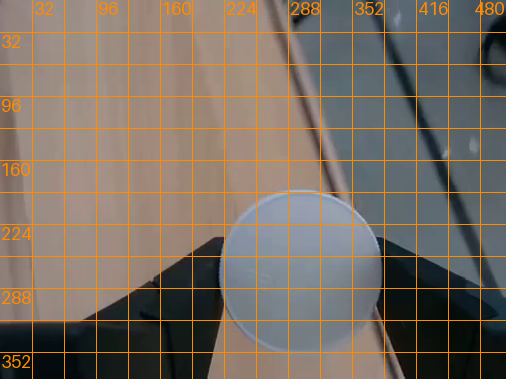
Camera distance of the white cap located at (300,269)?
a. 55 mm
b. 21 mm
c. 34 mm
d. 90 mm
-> d
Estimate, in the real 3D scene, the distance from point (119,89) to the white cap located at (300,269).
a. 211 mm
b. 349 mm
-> a
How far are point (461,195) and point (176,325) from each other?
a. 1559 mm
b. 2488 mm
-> a
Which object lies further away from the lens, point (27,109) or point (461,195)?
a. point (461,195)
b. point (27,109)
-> a
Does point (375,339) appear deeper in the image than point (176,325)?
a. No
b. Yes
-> b
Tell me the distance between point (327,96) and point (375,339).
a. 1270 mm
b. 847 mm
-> a
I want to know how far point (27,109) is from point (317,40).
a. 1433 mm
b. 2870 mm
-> a
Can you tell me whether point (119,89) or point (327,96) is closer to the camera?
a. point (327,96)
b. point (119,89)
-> b
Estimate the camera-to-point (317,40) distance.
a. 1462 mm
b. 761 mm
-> a
